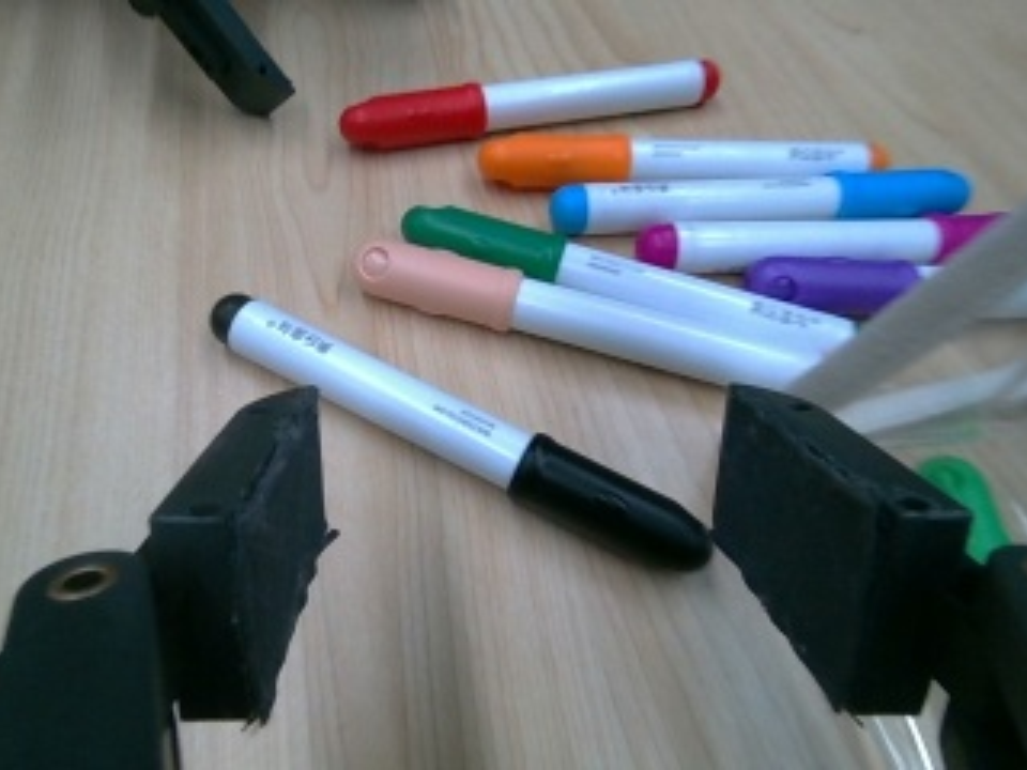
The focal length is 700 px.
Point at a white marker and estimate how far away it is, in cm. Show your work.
Pixel: (550, 476)
Edges: (213, 309), (707, 556)
Apparent size = sqrt((707 - 213)**2 + (556 - 309)**2) = 552 px
True size ~ 13.6 cm
Depth = focal length * true size / apparent size = 700 * 13.6 / 552 = 17.2 cm
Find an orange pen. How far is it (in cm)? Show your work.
Pixel: (531, 162)
Edges: (479, 160), (887, 160)
Apparent size = 887 - 479 = 408 px
True size ~ 13.2 cm
Depth = focal length * true size / apparent size = 700 * 13.2 / 408 = 22.6 cm
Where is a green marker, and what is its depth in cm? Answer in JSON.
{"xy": [781, 328], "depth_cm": 18.5}
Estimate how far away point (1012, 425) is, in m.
0.190
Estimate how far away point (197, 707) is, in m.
0.071
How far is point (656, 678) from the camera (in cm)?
15.1
